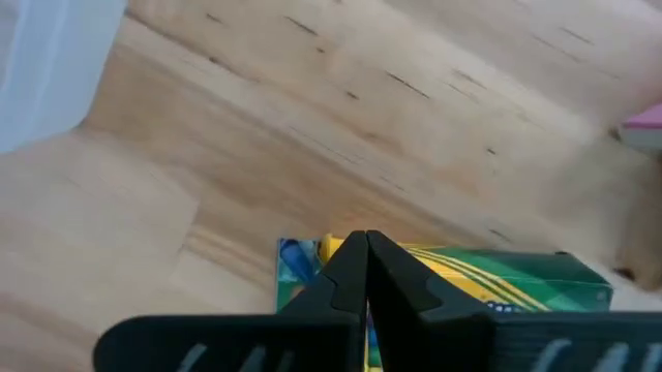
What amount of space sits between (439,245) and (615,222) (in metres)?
0.070

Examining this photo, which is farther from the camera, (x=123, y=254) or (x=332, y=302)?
(x=123, y=254)

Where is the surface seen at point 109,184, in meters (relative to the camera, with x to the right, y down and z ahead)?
(-0.087, -0.001, 0.127)

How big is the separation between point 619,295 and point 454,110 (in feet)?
0.340

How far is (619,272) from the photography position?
13.4 centimetres

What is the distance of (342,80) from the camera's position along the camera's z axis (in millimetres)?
121

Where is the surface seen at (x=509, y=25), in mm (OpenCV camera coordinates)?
(61, -57, 117)

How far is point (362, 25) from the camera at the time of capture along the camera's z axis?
11.7 centimetres

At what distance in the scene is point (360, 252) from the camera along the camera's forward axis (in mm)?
87

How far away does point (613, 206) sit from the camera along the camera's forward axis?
129 millimetres

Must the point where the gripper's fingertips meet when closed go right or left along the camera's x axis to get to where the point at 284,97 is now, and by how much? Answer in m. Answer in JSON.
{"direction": "left", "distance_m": 0.029}

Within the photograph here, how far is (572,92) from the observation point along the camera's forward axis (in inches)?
4.79

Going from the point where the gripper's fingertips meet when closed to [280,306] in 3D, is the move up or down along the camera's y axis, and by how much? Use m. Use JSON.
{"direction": "down", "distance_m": 0.029}

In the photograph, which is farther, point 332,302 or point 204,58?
point 204,58

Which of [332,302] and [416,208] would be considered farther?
[416,208]

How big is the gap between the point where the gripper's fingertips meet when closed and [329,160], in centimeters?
3.5

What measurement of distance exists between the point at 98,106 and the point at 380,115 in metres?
0.104

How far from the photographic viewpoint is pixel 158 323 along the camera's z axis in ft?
0.113

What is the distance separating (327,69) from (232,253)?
79mm

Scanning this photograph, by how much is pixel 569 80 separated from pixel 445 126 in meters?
0.048

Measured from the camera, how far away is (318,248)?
13.1 centimetres

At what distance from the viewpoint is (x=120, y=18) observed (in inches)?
4.60

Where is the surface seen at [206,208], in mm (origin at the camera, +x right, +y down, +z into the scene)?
(-50, 9, 129)

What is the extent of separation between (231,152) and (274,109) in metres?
0.023

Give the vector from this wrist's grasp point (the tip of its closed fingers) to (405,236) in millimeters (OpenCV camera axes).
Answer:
(17, 1, 22)
